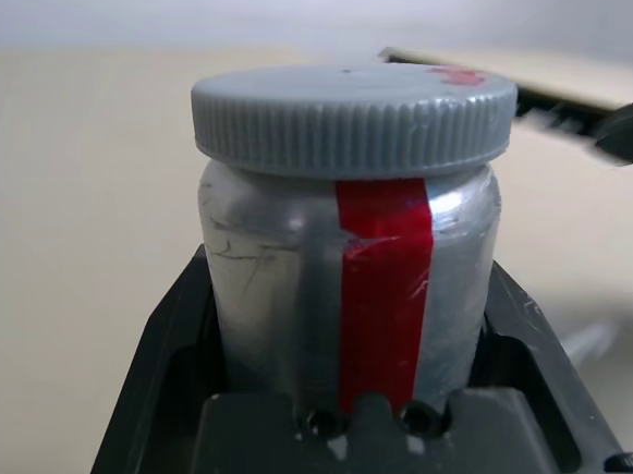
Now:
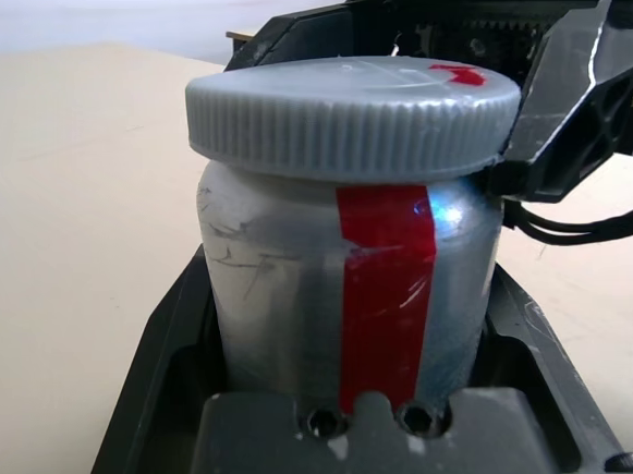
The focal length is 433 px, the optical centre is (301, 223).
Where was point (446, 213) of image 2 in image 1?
moved
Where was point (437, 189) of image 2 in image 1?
moved
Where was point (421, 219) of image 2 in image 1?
moved
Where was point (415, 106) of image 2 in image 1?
moved
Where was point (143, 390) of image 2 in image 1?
on the gripper
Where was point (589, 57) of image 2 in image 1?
out of view
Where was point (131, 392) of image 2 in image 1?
on the gripper
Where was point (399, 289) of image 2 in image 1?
on the gripper
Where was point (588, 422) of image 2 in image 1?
on the gripper
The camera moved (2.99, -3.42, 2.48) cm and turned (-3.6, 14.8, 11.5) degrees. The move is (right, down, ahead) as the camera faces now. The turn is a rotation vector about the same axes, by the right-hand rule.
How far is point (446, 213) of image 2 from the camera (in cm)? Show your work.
Same point in image 1: it moved, so can't triangulate
Estimated depth ~ 6.7 cm
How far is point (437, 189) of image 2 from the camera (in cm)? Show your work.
Same point in image 1: it moved, so can't triangulate
Estimated depth ~ 6.7 cm
